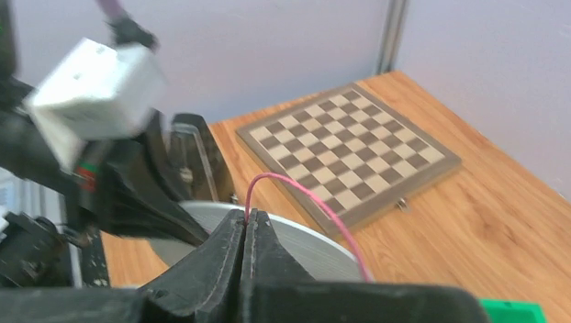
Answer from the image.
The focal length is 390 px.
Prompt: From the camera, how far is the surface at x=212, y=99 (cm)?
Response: ~79.8 cm

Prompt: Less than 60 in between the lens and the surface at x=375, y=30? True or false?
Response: True

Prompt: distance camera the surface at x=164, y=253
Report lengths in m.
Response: ~0.326 m

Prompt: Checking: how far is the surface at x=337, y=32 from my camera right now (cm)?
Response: ~84.1 cm

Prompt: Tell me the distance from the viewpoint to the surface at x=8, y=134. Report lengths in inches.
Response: ~8.7 in

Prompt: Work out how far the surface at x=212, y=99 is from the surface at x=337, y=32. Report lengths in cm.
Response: ~29.7 cm

